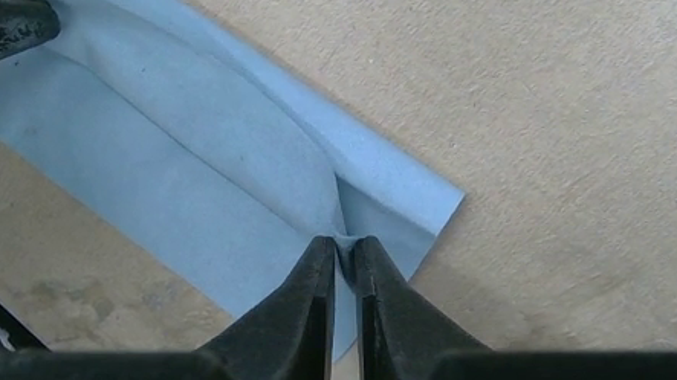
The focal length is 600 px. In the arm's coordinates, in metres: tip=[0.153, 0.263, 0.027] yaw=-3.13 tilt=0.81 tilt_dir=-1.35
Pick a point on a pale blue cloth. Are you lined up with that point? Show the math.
Pale blue cloth: at (153, 115)
Spot straight below the gripper: (358, 236)
Offset right in the picture ~ -0.059 m
Offset up in the picture ~ 0.034 m
Picture right, in the arm's axes = (cos(yaw), sin(yaw)) = (cos(-3.13), sin(-3.13)) = (-1.000, -0.012)
Picture up, in the arm's axes = (-sin(yaw), cos(yaw)) = (0.012, -1.000)
Move = offset right * picture right + offset up * picture up = -0.059 * (-1.000, -0.012) + 0.034 * (0.012, -1.000) = (0.059, -0.033) m
Target = tip + move = (0.153, 0.263) + (0.059, -0.033) = (0.212, 0.230) m
Length of the move = sqrt(0.059**2 + (-0.033)**2) = 0.068 m
Lined up (within 0.02 m)? 0.068 >= 0.02, so no
